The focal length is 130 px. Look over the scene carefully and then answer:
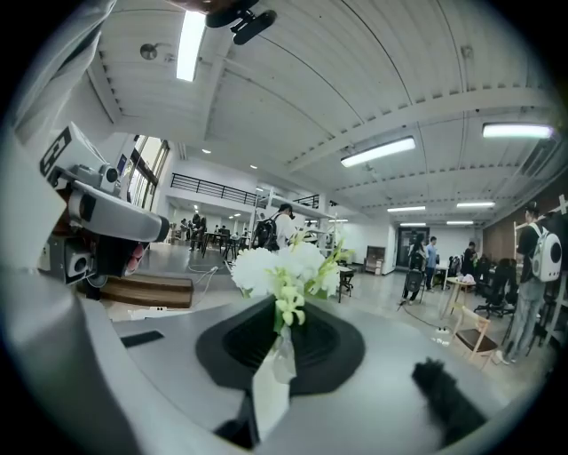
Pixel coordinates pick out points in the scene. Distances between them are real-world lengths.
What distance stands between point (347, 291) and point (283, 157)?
3.65m

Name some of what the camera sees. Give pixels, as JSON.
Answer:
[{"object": "white blooms", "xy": [285, 266]}]

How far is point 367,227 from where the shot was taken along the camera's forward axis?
220.44 inches

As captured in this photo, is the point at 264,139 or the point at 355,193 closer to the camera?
the point at 264,139

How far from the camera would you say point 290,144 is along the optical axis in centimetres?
237.5

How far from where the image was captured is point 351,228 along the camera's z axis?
608.0 cm

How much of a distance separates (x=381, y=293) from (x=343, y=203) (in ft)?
10.22

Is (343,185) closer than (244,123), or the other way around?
(244,123)

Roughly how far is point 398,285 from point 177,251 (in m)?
7.15

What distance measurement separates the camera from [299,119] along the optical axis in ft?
5.69

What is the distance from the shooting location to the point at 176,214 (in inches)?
249.17

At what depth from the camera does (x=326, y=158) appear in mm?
2675

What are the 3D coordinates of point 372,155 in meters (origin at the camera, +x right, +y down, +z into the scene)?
(1.314, -1.120, 1.707)

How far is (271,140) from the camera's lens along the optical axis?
232.6 centimetres

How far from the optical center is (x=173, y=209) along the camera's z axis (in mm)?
6286

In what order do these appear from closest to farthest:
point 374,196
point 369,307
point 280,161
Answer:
point 369,307 < point 280,161 < point 374,196

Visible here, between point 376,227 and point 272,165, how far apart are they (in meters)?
5.12

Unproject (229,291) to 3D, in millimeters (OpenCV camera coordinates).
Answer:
(-1071, 1180, 2271)
